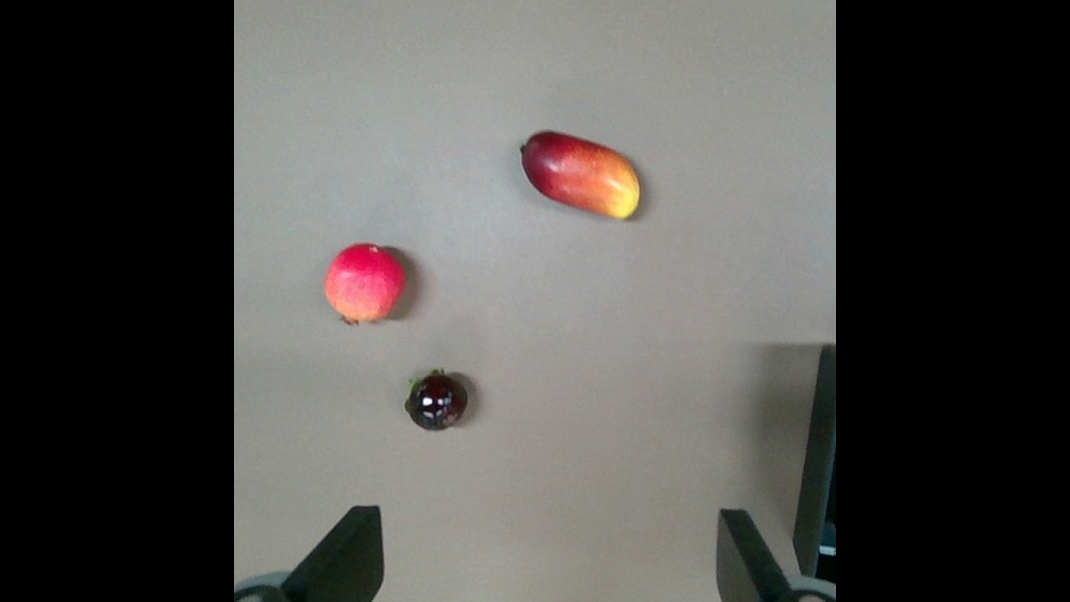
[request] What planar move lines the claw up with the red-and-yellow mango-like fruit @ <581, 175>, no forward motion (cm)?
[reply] 0.6 to the right; 16.7 up
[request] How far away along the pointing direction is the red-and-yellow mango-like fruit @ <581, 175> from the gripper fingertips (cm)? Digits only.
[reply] 38.0
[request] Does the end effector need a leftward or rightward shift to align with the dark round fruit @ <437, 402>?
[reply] left
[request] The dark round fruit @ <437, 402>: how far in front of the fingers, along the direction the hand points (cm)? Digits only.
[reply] 41.4
